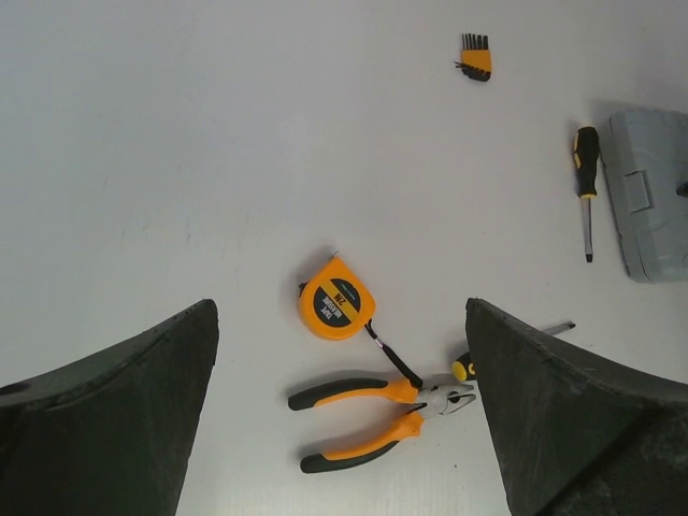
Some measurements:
Q1. If a detector's box slid from the tape measure at (335, 303) onto the orange-handled pliers at (441, 400) by mistake, did it slide right or left?
[A] right
[B] left
A1. [A]

Q2. In a Cartesian frame with y pointing up over the image, would subtracting the y of the tape measure at (335, 303) from the y of the orange-handled pliers at (441, 400) give a positive or negative number?
[A] negative
[B] positive
A2. [A]

Q3. The arm must reach the tape measure at (335, 303), starting from the orange-handled pliers at (441, 400); which direction across the image is that, left or right?
[A] left
[B] right
A3. [A]

